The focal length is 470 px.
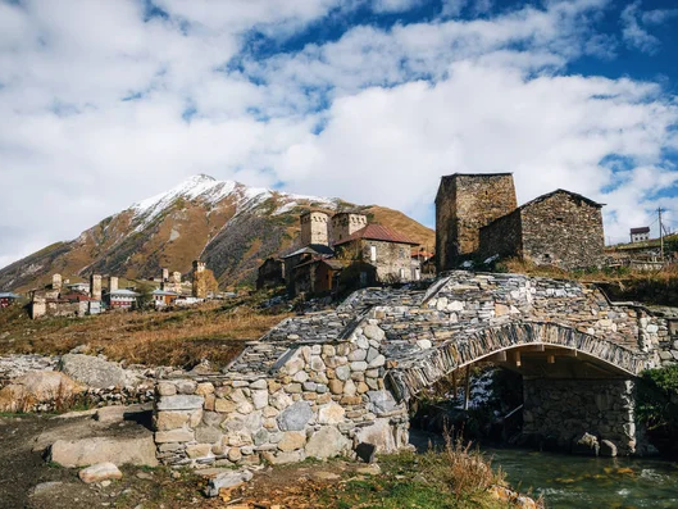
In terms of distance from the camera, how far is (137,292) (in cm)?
8003

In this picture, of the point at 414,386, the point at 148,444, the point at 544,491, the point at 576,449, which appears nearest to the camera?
the point at 148,444

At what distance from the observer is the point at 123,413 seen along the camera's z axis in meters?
8.02

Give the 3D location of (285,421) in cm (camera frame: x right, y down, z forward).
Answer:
(-84, 260, 728)

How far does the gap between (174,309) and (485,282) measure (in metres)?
42.0

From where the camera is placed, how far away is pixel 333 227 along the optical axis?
61143 mm

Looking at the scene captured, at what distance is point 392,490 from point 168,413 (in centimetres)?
325

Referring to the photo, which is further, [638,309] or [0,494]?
[638,309]

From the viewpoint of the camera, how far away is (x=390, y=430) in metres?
8.24

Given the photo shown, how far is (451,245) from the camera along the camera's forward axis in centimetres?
2871

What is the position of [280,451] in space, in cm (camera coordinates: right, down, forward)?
(-90, 302, 714)

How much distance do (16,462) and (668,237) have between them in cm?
3983

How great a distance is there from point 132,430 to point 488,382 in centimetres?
1454

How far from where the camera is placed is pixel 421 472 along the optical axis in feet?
23.5

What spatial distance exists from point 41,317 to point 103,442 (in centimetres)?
5525

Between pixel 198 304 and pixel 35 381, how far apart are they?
38491mm

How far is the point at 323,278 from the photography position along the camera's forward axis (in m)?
41.1

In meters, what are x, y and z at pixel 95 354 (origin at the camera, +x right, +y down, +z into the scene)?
(-9.80, 4.03, 18.93)

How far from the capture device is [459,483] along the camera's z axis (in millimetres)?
6532

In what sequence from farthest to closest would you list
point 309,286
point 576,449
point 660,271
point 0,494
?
1. point 309,286
2. point 660,271
3. point 576,449
4. point 0,494

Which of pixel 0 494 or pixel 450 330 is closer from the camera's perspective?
pixel 0 494

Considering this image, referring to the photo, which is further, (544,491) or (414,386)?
(544,491)

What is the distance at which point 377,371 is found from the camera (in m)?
8.26
